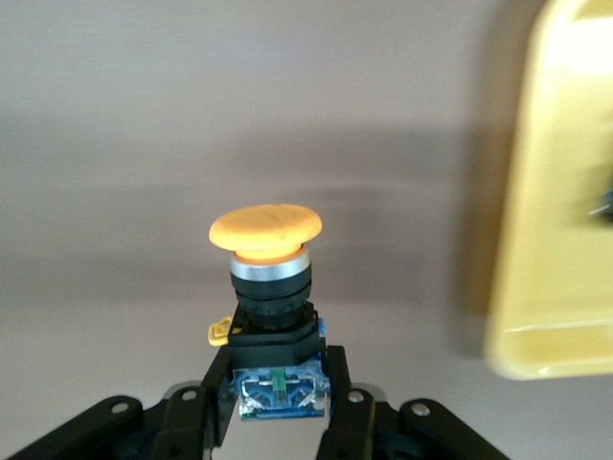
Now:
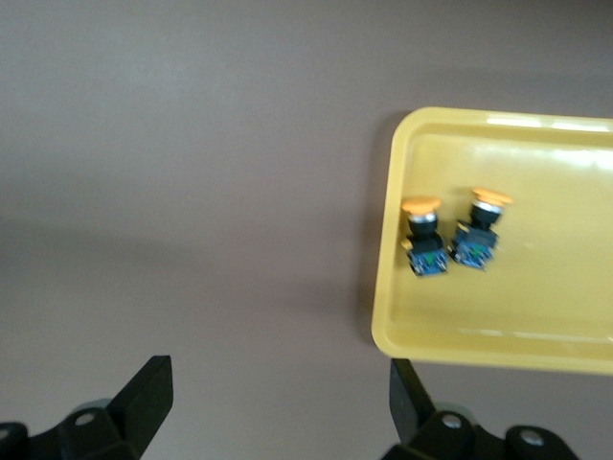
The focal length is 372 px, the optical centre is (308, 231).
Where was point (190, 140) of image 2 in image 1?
[156, 83]
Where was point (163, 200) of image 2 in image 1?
[129, 196]
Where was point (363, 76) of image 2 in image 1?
out of view
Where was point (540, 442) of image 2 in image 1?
on the gripper
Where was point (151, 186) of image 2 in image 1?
[104, 174]
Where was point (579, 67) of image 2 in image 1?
out of view
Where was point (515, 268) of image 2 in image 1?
out of view
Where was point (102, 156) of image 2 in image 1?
[1, 133]
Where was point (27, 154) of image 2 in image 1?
out of view
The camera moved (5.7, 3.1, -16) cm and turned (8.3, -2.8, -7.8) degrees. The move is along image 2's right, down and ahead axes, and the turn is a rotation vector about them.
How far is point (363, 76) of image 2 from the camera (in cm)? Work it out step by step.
Same point in image 1: out of view, so can't triangulate
Depth by eye ~ 37.0 cm
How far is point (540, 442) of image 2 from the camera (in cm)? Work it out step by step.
Same point in image 1: it moves with the camera, so can't triangulate
Depth by eye ~ 9.3 cm
